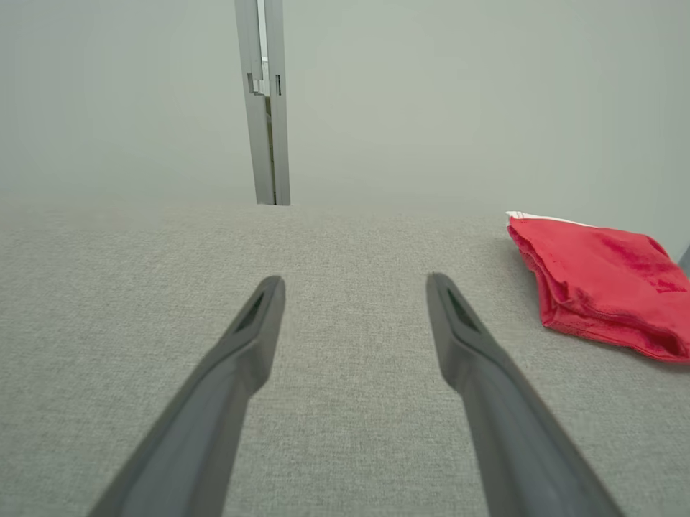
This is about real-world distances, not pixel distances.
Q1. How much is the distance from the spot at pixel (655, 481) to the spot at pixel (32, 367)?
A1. Roughly 382 millimetres in a straight line.

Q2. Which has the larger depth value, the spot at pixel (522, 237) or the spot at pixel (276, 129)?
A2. The spot at pixel (276, 129) is more distant.

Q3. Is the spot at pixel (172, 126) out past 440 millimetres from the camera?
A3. yes

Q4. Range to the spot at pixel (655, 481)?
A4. 189 millimetres, roughly.

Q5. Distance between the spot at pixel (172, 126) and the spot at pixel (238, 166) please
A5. I get 150 millimetres.

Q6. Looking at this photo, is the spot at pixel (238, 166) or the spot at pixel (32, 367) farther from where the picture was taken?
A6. The farther one is the spot at pixel (238, 166).

